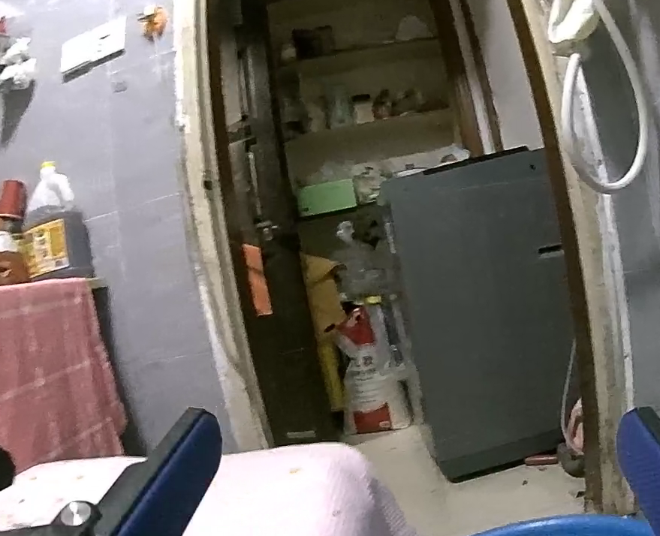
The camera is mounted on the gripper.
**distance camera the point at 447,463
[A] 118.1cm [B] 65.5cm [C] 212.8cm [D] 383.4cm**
A

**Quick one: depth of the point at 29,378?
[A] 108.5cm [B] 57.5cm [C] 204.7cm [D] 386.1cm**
B

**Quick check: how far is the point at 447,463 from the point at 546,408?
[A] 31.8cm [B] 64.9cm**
A

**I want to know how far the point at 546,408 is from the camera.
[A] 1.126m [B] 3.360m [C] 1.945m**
A

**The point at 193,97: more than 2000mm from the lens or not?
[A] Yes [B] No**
B

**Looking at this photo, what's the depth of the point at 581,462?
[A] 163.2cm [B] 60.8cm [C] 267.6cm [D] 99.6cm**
D

